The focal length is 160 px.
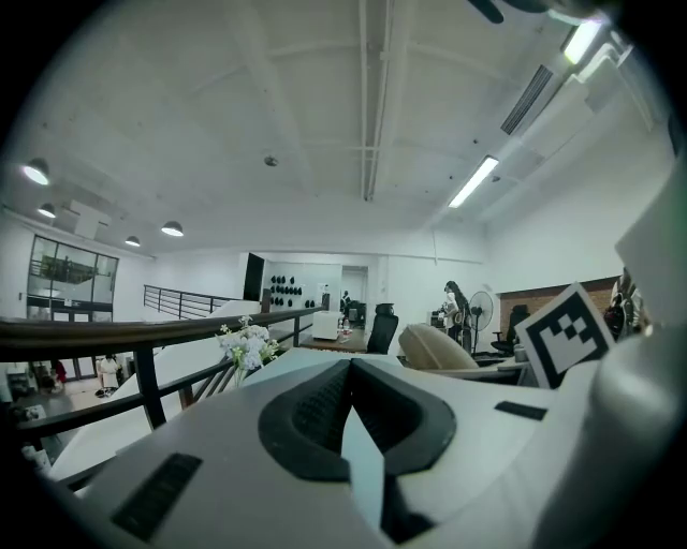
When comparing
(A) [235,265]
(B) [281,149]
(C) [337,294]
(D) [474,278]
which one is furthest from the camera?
(C) [337,294]

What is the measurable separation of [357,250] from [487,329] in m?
3.199

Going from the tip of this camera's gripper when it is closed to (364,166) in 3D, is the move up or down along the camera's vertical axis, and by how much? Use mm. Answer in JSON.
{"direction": "up", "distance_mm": 1897}

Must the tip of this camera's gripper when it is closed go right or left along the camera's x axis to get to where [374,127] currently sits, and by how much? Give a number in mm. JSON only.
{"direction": "right", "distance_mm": 375}

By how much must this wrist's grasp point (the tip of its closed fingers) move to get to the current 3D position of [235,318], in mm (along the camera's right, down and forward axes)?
(-608, 175, 654)

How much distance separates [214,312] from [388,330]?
2566mm

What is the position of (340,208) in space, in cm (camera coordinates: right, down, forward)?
(-12.1, -148.6, 334.3)

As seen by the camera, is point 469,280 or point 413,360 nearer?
point 413,360

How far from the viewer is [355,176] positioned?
2841 millimetres

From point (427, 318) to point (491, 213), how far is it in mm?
2761

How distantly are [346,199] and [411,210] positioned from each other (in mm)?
1450

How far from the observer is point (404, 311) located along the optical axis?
10.129 ft

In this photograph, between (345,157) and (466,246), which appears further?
(466,246)

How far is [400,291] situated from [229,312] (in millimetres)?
3138

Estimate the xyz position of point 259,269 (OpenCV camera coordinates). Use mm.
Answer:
(-2597, -219, 4483)

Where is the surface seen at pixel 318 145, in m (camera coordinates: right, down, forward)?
(-0.452, -2.121, 2.158)

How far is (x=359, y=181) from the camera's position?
298.7 cm

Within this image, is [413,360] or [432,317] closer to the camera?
[413,360]

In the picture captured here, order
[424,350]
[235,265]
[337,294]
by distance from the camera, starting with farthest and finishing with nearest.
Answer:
[337,294] → [235,265] → [424,350]

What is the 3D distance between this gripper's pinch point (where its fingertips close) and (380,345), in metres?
1.919

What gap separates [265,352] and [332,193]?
12.007ft

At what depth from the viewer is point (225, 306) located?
7.317 feet

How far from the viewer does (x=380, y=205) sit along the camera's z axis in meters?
3.301

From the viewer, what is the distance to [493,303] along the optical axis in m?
2.601

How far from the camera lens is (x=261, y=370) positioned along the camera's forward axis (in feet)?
2.435

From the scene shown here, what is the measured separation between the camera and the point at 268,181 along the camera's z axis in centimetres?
301.1

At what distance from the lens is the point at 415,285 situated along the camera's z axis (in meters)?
3.113
